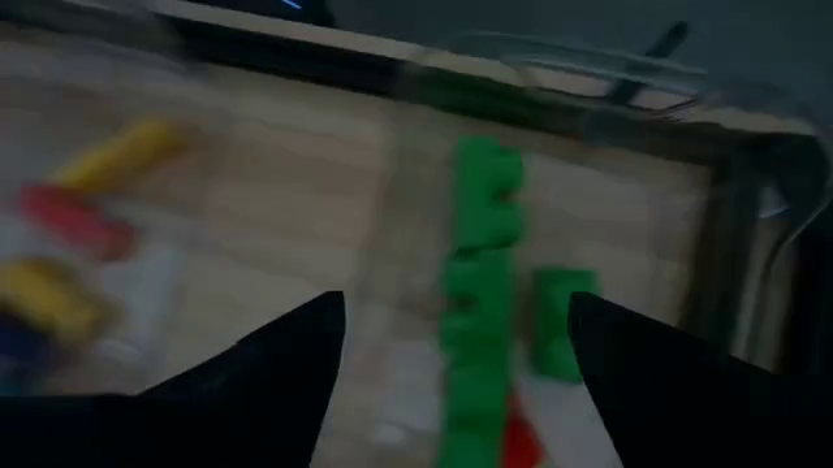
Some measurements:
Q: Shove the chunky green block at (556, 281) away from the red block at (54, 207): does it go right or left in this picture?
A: Right
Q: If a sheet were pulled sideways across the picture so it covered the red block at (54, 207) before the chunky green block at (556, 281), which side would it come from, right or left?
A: Left
